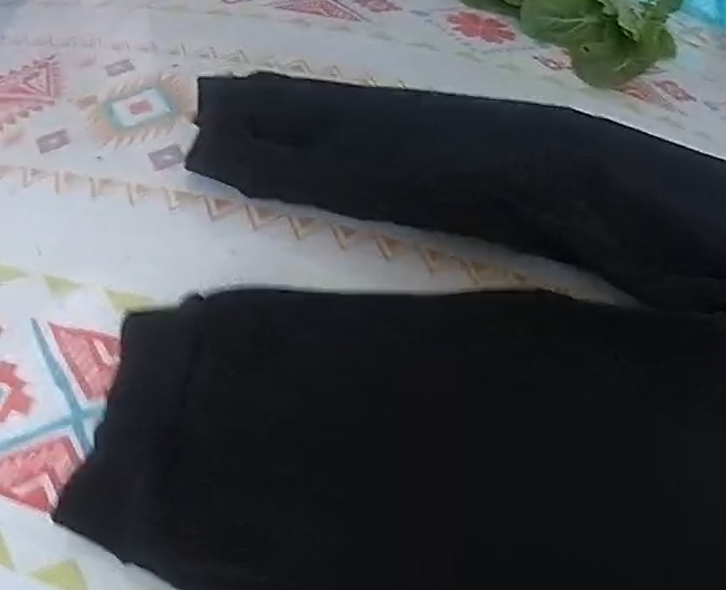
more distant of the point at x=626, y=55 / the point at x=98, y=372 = point at x=626, y=55
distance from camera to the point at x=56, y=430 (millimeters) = 234
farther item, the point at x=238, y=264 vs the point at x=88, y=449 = point at x=238, y=264
